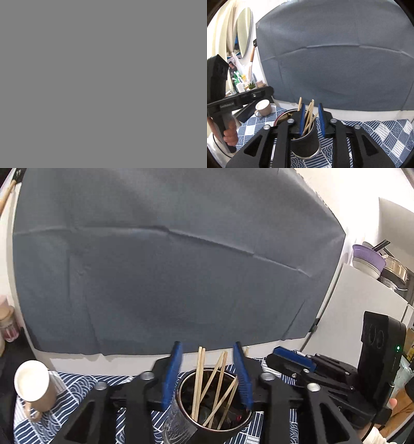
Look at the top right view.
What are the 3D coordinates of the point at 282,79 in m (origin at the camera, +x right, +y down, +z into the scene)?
(-0.166, -0.040, 0.451)

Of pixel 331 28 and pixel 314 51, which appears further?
pixel 314 51

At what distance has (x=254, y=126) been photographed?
33.4 centimetres

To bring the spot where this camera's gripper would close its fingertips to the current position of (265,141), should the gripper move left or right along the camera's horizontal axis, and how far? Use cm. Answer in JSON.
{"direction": "left", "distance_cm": 3.8}

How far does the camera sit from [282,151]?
40 mm

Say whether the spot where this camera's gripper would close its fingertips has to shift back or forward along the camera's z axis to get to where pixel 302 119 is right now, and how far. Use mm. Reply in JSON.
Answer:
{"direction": "back", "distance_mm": 44}

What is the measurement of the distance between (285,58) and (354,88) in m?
0.356

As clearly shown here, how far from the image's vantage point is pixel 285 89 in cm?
48.0

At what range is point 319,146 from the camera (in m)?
0.225

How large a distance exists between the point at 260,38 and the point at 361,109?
0.731 metres

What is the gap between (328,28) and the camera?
236 mm

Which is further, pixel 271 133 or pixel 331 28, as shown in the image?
pixel 331 28

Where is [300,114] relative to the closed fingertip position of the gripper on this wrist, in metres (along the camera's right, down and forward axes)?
(-0.013, -0.002, -0.036)

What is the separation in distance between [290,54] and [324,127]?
0.357 m

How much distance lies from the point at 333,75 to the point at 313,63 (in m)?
0.096

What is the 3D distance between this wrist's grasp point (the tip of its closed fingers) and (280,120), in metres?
0.117

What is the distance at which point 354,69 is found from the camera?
0.884ft

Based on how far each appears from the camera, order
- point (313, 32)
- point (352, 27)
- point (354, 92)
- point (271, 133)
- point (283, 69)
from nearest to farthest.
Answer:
point (271, 133) → point (352, 27) → point (313, 32) → point (354, 92) → point (283, 69)

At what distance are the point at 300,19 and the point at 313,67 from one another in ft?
0.746

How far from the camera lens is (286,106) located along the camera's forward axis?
1.865 ft

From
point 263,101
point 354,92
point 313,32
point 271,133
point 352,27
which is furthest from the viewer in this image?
point 263,101

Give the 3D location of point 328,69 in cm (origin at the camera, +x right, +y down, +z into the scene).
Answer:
(7.4, -6.7, 31.3)

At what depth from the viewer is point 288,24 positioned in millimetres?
280

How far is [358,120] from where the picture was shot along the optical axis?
30.2cm

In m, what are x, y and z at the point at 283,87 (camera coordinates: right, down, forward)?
(-0.164, 0.006, 0.476)

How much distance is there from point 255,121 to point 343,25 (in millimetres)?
652

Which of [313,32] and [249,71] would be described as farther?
[249,71]
